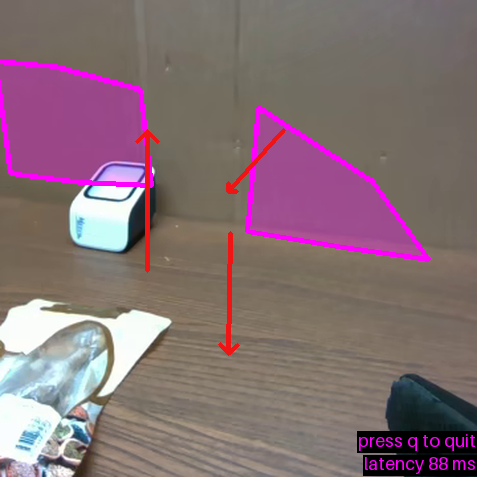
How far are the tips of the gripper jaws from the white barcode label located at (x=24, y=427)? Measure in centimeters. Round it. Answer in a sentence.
The separation between the fingertips and the white barcode label located at (x=24, y=427) measures 23 centimetres.
